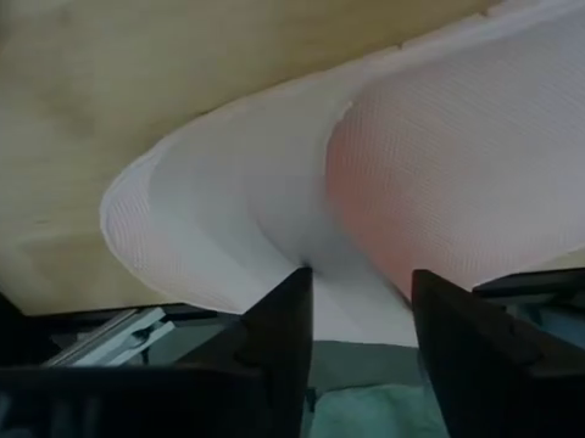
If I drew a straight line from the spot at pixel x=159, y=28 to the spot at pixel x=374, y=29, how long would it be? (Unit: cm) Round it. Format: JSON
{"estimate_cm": 7}
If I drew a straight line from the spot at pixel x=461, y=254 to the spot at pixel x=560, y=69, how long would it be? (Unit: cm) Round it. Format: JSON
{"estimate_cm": 7}
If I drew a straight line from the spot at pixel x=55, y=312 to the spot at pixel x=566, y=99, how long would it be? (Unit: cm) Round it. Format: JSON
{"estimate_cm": 29}
